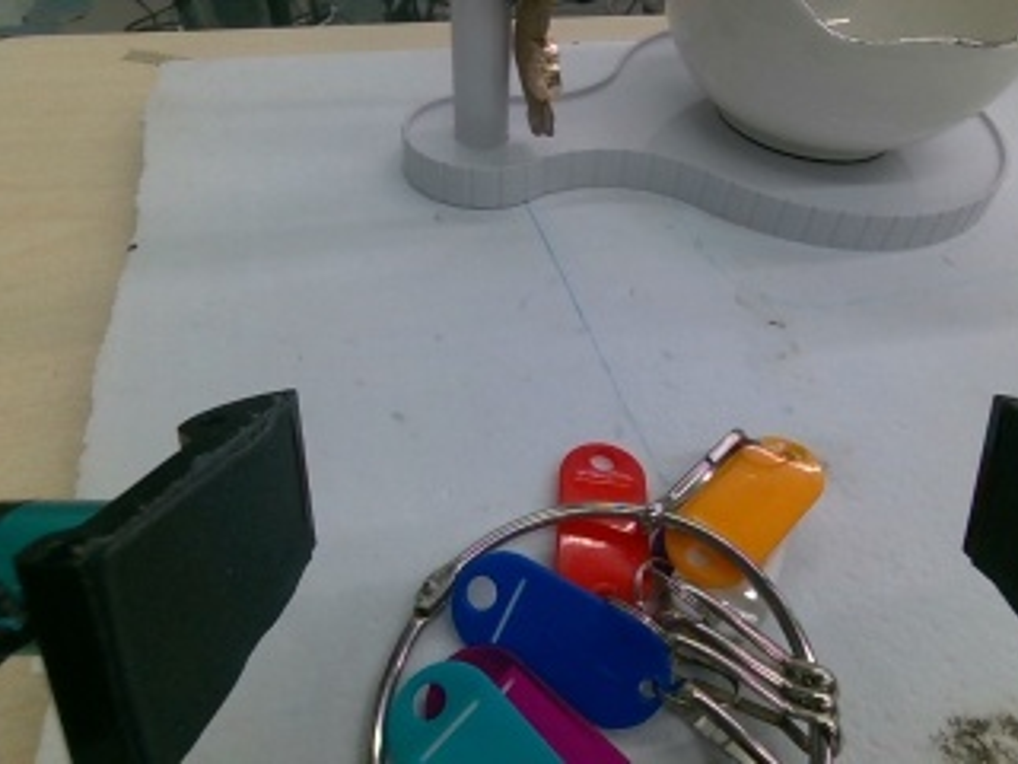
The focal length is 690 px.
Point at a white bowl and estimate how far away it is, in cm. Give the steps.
Position in the image: (838, 77)
Endpoints: (698, 81), (1010, 81)
Apparent span = 1010 - 698 = 312 px
True span: about 10.2 cm
Distance from the camera = focal length * true span / apparent span = 690 * 10.2 / 312 = 22.6 cm
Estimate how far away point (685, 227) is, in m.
0.25
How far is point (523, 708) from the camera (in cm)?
13.3
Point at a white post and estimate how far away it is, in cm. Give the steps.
Position in the image: (481, 39)
Endpoints: (452, 75), (506, 73)
Apparent span = sqrt((506 - 452)^2 + (75 - 73)^2) = 54 px
True span: about 1.9 cm
Distance from the camera = focal length * true span / apparent span = 690 * 1.9 / 54 = 24.3 cm
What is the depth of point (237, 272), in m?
0.22
